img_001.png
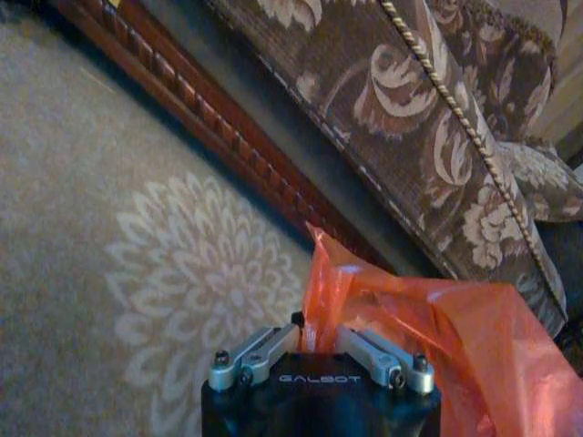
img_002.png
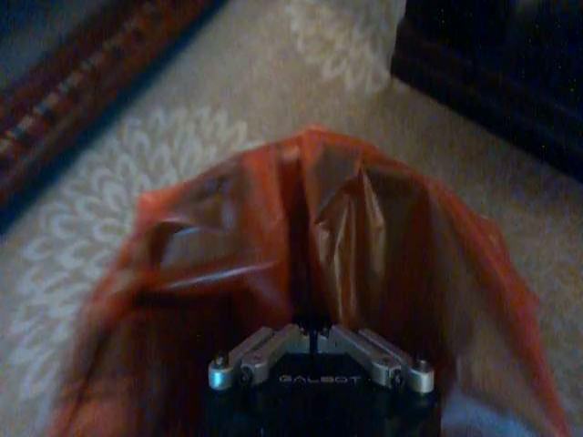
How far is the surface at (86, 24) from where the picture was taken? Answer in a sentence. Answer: The surface at (86, 24) sits 439mm from the camera.
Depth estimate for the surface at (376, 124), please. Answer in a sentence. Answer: The surface at (376, 124) sits 514mm from the camera.
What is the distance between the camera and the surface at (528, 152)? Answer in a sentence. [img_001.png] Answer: The surface at (528, 152) has a depth from the camera of 1102mm.
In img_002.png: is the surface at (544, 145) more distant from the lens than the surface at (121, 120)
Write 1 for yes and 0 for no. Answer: 0
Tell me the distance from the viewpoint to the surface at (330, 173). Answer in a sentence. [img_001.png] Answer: The depth at the surface at (330, 173) is 633mm.
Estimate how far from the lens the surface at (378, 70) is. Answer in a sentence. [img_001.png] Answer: The distance between the lens and the surface at (378, 70) is 453mm.
